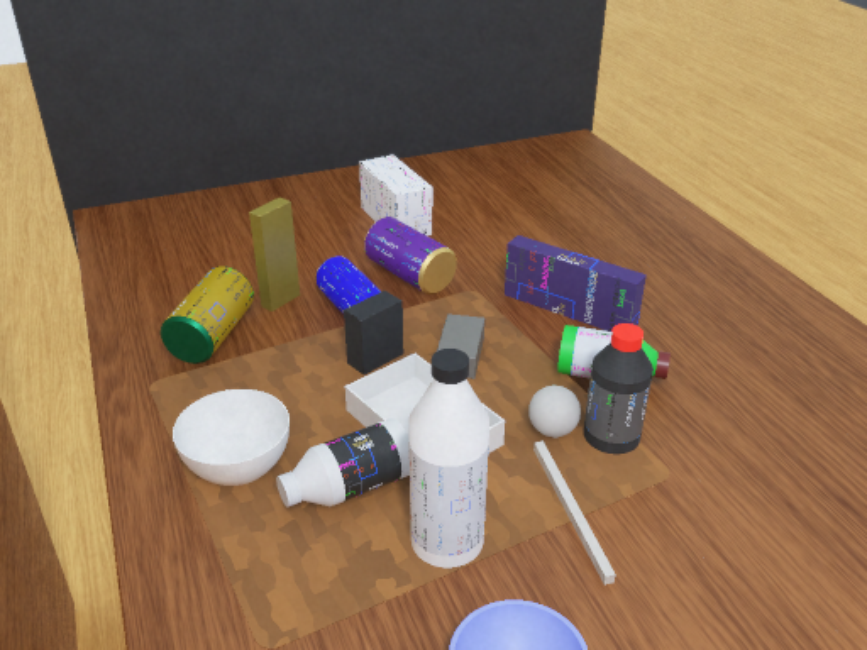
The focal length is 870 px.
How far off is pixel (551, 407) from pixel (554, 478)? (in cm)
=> 7.4 cm
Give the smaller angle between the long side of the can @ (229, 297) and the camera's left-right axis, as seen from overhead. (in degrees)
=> 76°
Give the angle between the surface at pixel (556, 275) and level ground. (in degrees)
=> 90°
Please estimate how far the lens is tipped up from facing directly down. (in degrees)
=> 55°
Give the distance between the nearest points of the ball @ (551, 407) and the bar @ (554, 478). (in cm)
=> 0.9 cm
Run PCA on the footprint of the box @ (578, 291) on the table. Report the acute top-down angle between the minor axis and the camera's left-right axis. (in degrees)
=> 56°
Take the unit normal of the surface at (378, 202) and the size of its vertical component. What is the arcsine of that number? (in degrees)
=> 0°
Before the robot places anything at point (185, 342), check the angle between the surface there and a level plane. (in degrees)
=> 90°
